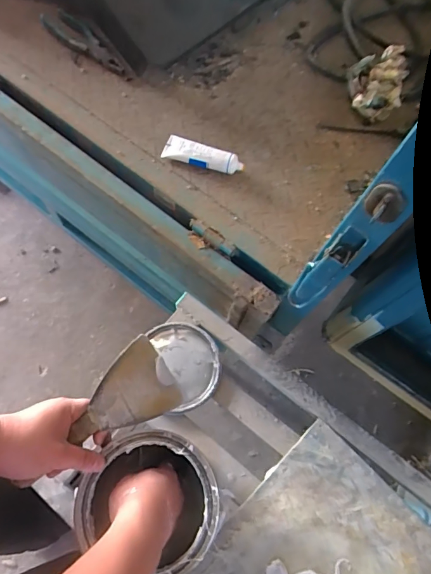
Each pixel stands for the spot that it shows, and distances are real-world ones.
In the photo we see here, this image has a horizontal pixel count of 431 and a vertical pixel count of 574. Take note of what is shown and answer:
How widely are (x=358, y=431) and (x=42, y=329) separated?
111.0cm

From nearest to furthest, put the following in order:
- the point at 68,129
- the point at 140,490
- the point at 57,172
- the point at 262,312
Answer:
the point at 140,490, the point at 262,312, the point at 68,129, the point at 57,172

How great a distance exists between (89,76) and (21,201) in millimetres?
911

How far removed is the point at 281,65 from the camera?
88.2cm

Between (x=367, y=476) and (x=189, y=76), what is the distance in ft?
2.695

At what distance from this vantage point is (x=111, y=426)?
461 mm

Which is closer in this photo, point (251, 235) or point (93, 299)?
point (251, 235)

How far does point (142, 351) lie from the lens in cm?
47.3

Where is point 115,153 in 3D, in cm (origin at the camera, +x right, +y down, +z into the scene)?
(-18.8, -25.1, 75.0)

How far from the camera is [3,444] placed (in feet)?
1.267

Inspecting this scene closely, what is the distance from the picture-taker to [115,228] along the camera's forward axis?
0.899 meters

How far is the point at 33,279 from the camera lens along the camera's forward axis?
143.0 centimetres

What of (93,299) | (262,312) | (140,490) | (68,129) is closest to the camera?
(140,490)

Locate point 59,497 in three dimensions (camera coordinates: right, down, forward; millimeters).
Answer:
(-223, 300, 570)

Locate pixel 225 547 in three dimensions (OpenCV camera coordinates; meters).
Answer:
(0.013, 0.356, 0.547)

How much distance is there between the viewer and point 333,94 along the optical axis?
85.0 cm

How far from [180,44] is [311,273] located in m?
0.598

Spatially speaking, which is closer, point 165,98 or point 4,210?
point 165,98

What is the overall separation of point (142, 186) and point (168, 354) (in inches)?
12.36

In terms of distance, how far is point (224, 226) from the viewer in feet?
2.320

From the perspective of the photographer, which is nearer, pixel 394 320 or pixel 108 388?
pixel 108 388

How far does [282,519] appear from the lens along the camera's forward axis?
22.23 inches

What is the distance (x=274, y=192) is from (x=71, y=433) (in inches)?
20.83
